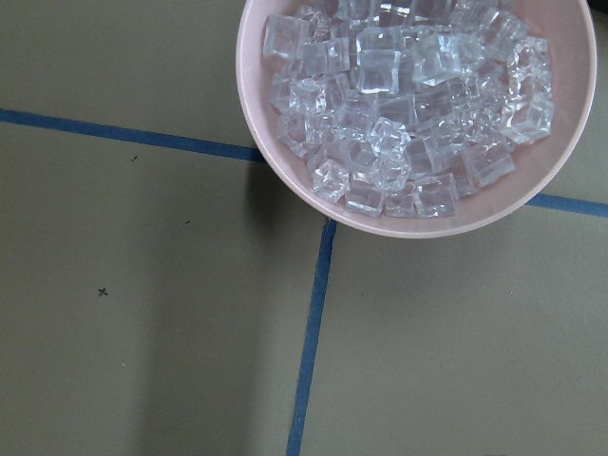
**Could you work out the distance between the surface at <591, 146> and the surface at <194, 70>?**
32.2cm

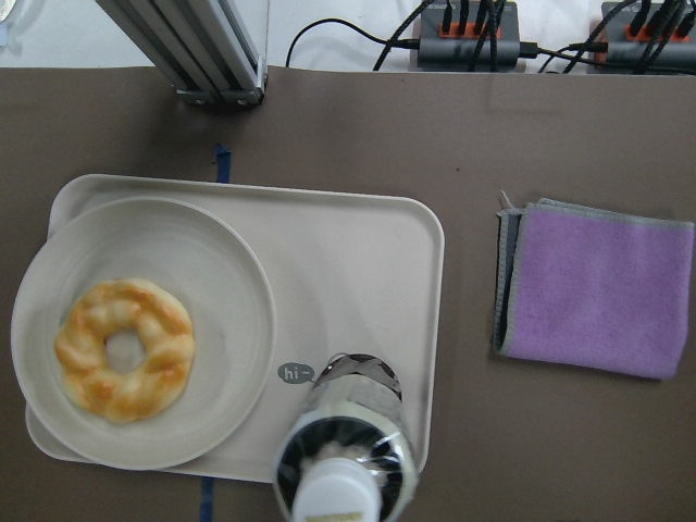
**Could you work out the distance between the surface at <573, 201> and the surface at <668, 200>?**
7.2cm

